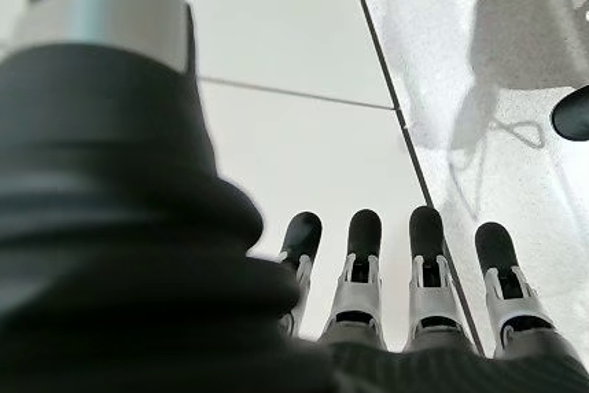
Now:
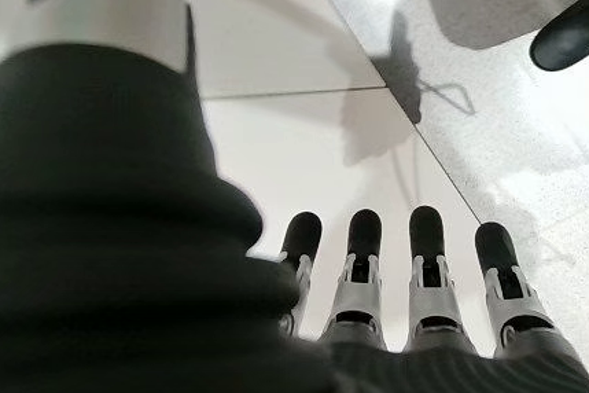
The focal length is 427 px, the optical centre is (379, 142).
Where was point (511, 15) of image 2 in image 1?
[541, 72]
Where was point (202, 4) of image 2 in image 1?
out of view
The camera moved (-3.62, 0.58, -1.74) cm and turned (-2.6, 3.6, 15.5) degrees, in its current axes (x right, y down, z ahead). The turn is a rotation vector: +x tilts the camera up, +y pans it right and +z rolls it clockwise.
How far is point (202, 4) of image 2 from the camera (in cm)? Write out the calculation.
Same point in image 1: out of view, so can't triangulate
Depth by eye ≈ 28.9 cm
